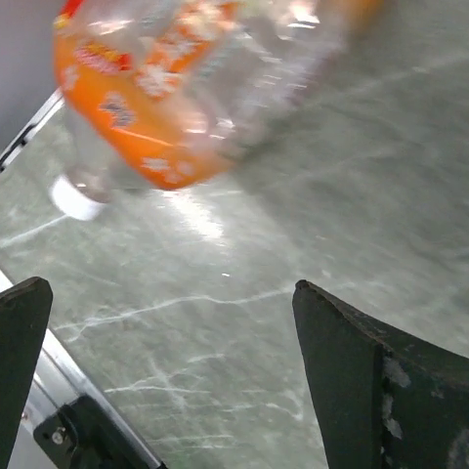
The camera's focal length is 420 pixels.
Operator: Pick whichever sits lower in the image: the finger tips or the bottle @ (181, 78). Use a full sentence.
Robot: The finger tips are lower in the image.
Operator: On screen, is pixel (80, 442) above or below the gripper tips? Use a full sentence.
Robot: In the picture, pixel (80, 442) is below the gripper tips.
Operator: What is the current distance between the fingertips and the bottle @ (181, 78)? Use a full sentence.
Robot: The distance from the fingertips to the bottle @ (181, 78) is 92 mm.
